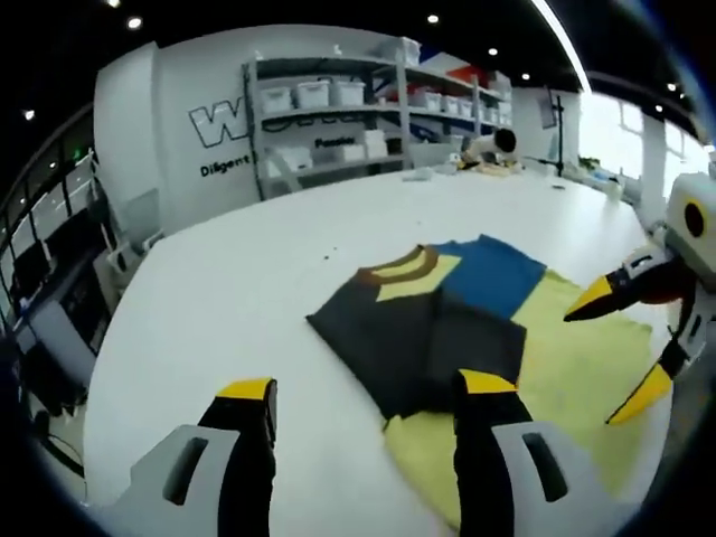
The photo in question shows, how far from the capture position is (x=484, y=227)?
1.520 feet

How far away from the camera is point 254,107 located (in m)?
1.382

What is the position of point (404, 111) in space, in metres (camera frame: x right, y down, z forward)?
(0.439, -1.643, 2.080)

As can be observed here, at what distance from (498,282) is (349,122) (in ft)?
9.308

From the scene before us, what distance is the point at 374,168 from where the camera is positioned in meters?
2.811

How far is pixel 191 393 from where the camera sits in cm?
17.6

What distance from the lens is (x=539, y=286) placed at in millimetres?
274

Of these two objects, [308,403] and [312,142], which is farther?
[312,142]

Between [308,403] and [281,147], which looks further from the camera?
[281,147]

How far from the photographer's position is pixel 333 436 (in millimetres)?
151

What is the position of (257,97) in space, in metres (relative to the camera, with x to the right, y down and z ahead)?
(-0.807, -1.310, 1.353)

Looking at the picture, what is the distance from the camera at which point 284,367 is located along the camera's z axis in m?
0.213

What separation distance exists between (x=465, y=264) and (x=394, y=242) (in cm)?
14.3

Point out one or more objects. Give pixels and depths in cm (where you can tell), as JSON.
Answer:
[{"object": "folded garment", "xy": [414, 336], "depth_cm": 22.9}, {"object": "pale yellow template mat", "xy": [571, 375]}, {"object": "person", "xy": [492, 143]}, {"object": "white table", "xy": [257, 257], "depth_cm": 42.7}]

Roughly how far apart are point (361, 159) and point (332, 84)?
0.826 metres

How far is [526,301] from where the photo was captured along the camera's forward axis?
254mm

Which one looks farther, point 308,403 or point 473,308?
point 473,308

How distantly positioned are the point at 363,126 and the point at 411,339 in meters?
2.990
